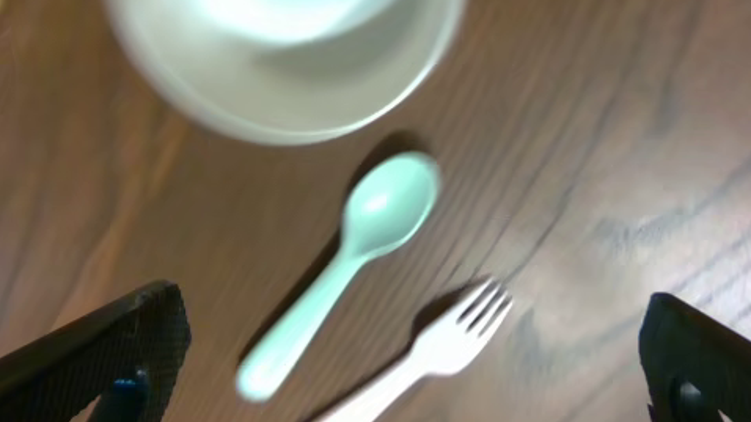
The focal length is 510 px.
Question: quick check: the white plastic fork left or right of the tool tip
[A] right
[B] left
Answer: A

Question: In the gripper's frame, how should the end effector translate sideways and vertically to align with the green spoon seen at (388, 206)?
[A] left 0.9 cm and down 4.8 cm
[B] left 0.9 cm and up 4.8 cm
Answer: A

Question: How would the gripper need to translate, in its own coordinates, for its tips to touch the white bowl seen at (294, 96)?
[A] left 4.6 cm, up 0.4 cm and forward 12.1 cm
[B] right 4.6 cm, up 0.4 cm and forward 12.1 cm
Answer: A

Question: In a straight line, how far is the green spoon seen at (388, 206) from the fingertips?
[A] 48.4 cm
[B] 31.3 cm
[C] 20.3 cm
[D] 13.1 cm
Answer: D

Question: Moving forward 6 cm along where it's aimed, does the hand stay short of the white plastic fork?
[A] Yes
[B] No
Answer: A

